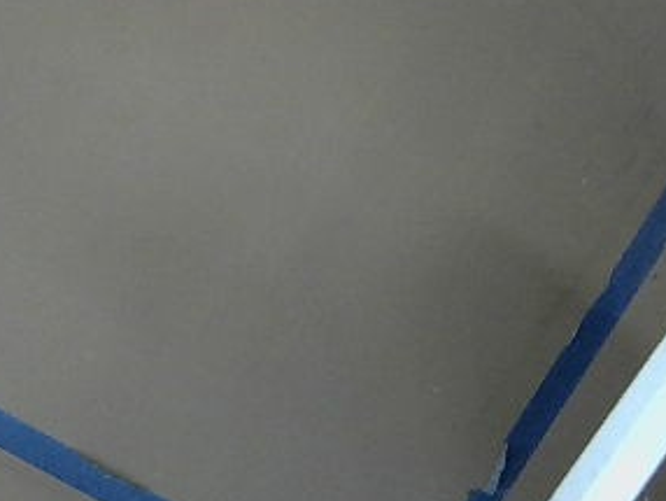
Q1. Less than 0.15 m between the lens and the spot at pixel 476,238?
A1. No.

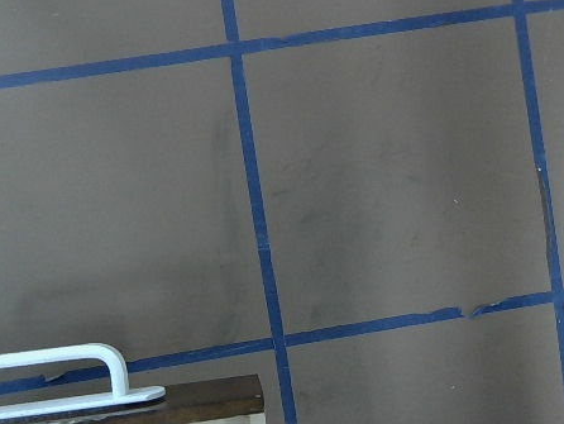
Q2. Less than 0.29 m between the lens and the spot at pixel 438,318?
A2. No.

